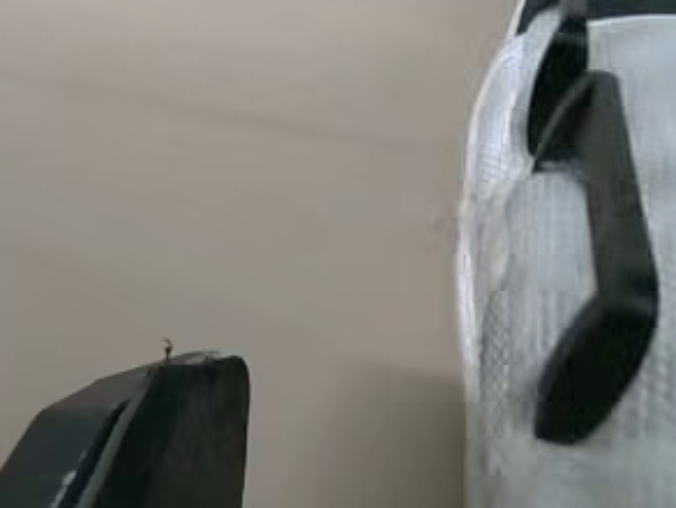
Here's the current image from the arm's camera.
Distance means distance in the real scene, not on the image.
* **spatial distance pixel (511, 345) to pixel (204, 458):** 3.0 cm
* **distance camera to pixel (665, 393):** 6.8 cm
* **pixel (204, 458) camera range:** 8.4 cm
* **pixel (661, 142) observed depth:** 9.1 cm
